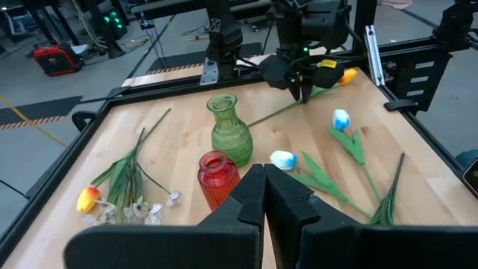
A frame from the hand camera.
Compared with the thin stem at (143,171), which side edge of the frame is the green vase at (231,134) farther from, left or right?
left
If this photo were flipped vertically, top to bottom, would the thin stem at (143,171) be on the left or right side of the green vase at (231,134)?
left
As a shutter curtain closes across the frame starting from the right, which is hidden last, the green stem at (362,165) or the red vase at (218,174)?
the red vase
If you set aside whichever of the thin stem at (143,171) and the red vase at (218,174) is farther from the camera, is the thin stem at (143,171) what remains?
no
